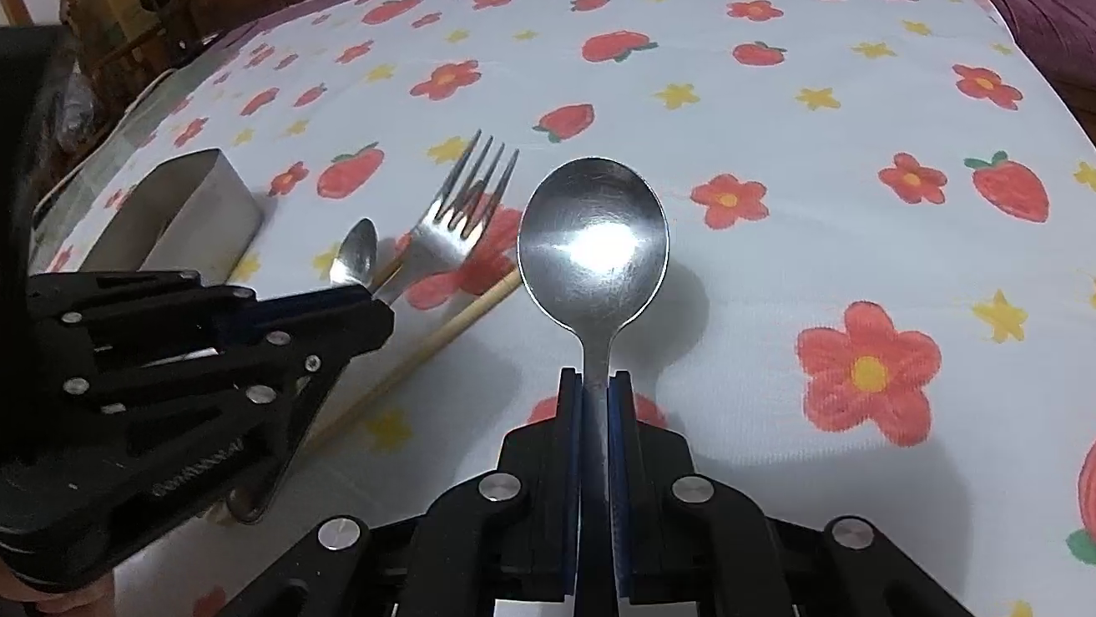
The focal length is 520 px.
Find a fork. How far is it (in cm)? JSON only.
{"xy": [455, 223], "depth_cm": 19.6}
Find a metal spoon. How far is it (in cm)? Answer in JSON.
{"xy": [353, 265], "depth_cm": 21.7}
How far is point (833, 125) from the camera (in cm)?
24.6
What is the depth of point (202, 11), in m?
1.396
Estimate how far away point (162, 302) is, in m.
0.118
